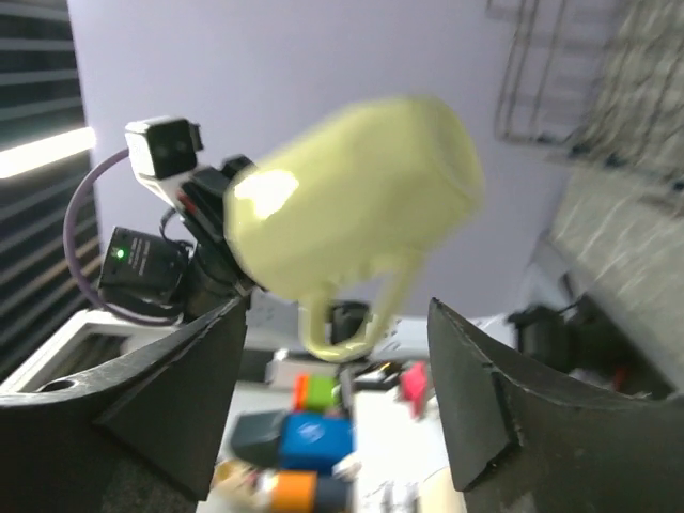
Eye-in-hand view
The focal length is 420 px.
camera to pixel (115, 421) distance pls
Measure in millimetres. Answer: around 67 mm
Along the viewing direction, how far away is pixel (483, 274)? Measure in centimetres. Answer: around 85 cm
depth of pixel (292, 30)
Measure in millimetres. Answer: around 663 mm
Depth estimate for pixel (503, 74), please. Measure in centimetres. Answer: around 68 cm
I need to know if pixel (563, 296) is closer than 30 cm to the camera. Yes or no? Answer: no
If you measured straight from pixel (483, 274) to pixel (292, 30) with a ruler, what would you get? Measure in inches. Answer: around 22 in
